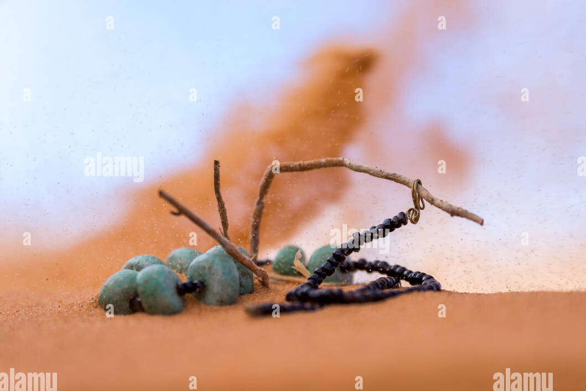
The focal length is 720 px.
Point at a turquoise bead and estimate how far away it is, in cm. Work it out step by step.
Pixel: (215, 278)
Edge pixels: (199, 256), (232, 303)
Span in the image = sqrt((232 - 199)^2 + (303 - 256)^2) = 57 px
Physical span ≈ 2.1 cm
Distance = focal length * physical span / span in the image = 720 * 2.1 / 57 = 26.5 cm
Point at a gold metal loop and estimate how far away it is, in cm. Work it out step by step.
Pixel: (416, 203)
Edge pixels: (414, 224), (418, 179)
Span in the image = sqrt((418 - 414)^2 + (224 - 179)^2) = 45 px
Physical span ≈ 1.7 cm
Distance = focal length * physical span / span in the image = 720 * 1.7 / 45 = 27.2 cm
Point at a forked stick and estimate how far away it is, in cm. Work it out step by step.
Pixel: (349, 165)
Edge pixels: (258, 194), (478, 215)
Span in the image = sqrt((478 - 258)^2 + (215 - 194)^2) = 221 px
Physical span ≈ 8.9 cm
Distance = focal length * physical span / span in the image = 720 * 8.9 / 221 = 29.0 cm
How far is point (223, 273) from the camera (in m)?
0.261
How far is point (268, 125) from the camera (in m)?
0.387
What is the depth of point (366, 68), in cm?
37.9
